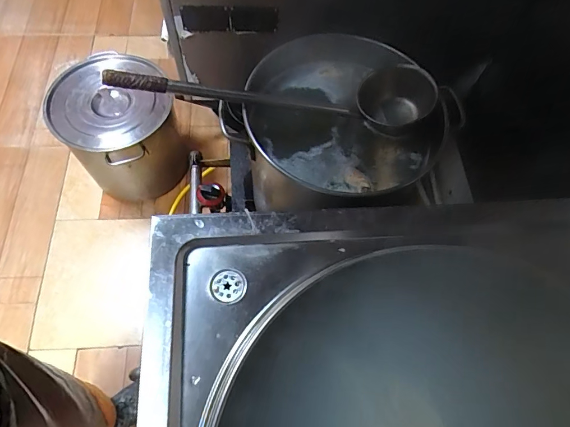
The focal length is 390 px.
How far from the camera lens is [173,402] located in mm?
422

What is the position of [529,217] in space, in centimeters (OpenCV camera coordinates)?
(33.8, 0.5, 53.8)

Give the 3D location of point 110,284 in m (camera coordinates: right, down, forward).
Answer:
(-0.603, 0.247, 1.342)

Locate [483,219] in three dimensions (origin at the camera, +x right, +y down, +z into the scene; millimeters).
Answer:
(272, 8, 532)

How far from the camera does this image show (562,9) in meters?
0.89

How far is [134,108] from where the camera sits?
1223 mm

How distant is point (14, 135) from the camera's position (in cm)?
160.7

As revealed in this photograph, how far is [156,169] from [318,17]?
81.3 centimetres

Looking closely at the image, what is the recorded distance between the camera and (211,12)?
0.86m

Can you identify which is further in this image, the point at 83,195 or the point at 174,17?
the point at 83,195

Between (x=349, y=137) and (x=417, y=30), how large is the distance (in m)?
0.38

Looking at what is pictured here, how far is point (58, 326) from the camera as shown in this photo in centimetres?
124.9

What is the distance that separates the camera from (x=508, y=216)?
1.768ft

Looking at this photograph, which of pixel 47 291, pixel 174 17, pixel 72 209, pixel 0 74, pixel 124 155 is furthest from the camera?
pixel 0 74

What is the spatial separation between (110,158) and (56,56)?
977 millimetres

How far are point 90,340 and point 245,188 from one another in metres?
0.72

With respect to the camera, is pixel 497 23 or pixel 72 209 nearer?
pixel 497 23

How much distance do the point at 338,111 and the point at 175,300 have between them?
49.4cm

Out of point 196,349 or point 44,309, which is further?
point 44,309

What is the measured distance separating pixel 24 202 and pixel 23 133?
32.6 centimetres

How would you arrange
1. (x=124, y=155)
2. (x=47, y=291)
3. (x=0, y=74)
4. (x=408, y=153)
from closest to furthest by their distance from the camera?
(x=408, y=153)
(x=124, y=155)
(x=47, y=291)
(x=0, y=74)

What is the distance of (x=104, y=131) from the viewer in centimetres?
117.3

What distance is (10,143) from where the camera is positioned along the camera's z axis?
1.56 m
